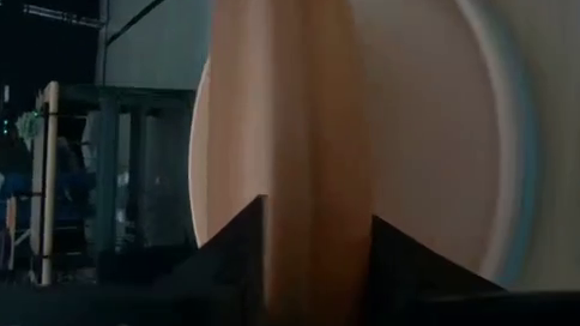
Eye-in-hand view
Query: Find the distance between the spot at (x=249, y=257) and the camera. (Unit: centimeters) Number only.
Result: 7.1
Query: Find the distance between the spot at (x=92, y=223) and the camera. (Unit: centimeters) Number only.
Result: 250.4
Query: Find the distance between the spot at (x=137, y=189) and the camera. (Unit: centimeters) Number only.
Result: 276.1
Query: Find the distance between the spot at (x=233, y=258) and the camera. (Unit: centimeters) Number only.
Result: 6.9
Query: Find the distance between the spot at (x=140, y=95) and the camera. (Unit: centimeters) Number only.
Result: 257.6
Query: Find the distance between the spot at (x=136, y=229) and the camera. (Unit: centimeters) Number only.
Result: 272.6
